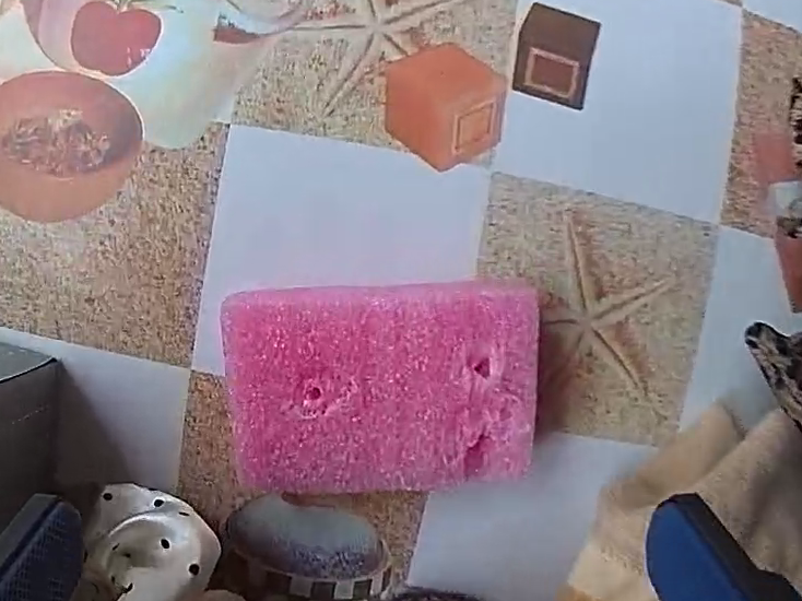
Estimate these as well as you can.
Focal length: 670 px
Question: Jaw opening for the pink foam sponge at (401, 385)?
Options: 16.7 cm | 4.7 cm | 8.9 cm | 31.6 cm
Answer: 4.7 cm

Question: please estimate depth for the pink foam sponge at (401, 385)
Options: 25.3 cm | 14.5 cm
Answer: 14.5 cm

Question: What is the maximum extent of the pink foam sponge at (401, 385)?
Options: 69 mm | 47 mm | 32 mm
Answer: 69 mm

